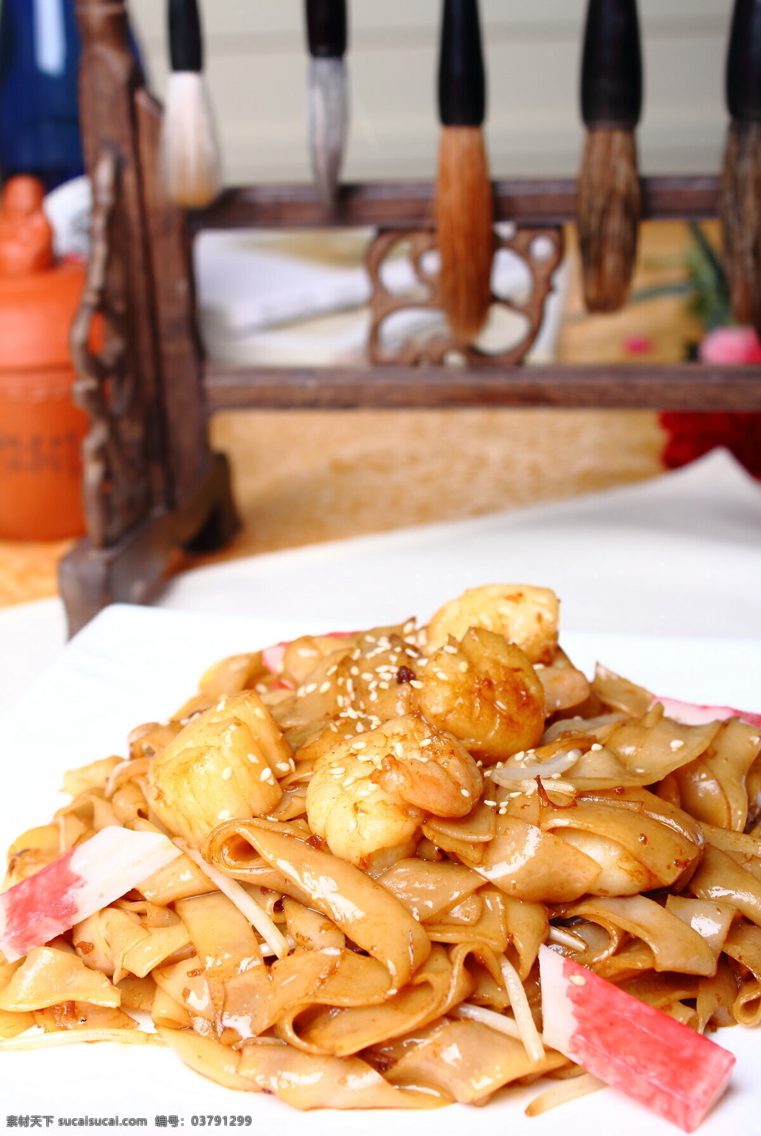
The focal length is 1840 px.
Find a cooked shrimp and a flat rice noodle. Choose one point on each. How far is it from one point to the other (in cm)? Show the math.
Cooked shrimp: at (389, 788), depth: about 40.2 cm
Flat rice noodle: at (333, 893), depth: about 40.1 cm
Difference across the image: about 2.6 cm
Depth difference = 40.2 - 40.1 = 0.1 cm
Straight-line distance = sqrt(difference across the image^2 + depth difference^2) = sqrt(2.6^2 + 0.1^2) = 2.6 cm
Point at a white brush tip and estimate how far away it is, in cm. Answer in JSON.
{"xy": [327, 124], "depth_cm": 63.2}
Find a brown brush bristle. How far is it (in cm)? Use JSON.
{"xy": [463, 228], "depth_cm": 64.0}
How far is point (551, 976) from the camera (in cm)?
39.4
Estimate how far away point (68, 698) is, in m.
0.493
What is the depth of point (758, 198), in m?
0.619
